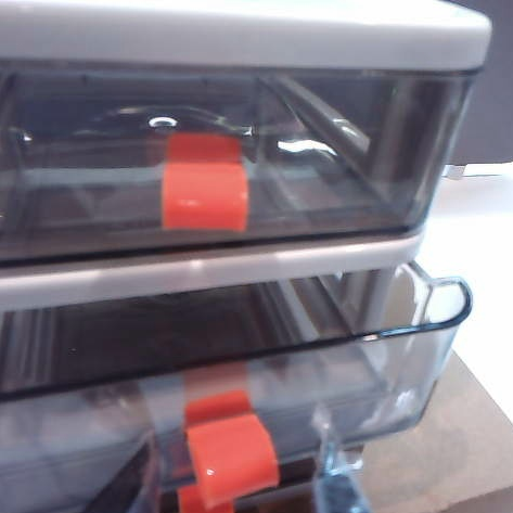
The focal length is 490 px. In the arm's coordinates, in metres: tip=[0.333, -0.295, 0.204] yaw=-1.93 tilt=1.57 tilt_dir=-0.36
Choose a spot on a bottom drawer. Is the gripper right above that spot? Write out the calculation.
Bottom drawer: pixel (36, 427)
Going straight down, the gripper lands at: (235, 496)
Error right in the picture ≈ -0.052 m
Error up in the picture ≈ 0.023 m
Picture right, in the arm's axes = (cos(yaw), sin(yaw)) = (cos(-1.93), sin(-1.93)) = (-0.352, -0.936)
Picture up, in the arm's axes = (-sin(yaw), cos(yaw)) = (0.936, -0.352)
Move = error right × picture right + error up × picture up = -0.052 × (-0.352, -0.936) + 0.023 × (0.936, -0.352) = (0.040, 0.041) m
Target = tip + move = (0.333, -0.295) + (0.040, 0.041) = (0.373, -0.254) m
Distance to move = √(0.040² + 0.041²) = 0.057 m
Lined up (within 0.02 m)? 0.057 ≥ 0.02, so no
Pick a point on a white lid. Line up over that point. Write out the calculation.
White lid: pixel (412, 35)
Going straight down, the gripper lands at: (235, 496)
Error right in the picture ≈ 0.031 m
Error up in the picture ≈ 0.057 m
Picture right, in the arm's axes = (cos(yaw), sin(yaw)) = (cos(-1.93), sin(-1.93)) = (-0.352, -0.936)
Picture up, in the arm's axes = (-sin(yaw), cos(yaw)) = (0.936, -0.352)
Move = error right × picture right + error up × picture up = 0.031 × (-0.352, -0.936) + 0.057 × (0.936, -0.352) = (0.042, -0.049) m
Target = tip + move = (0.333, -0.295) + (0.042, -0.049) = (0.375, -0.344) m
Distance to move = √(0.042² + (-0.049)²) = 0.065 m
Already lined up (within 0.02 m)? 0.065 ≥ 0.02, so no
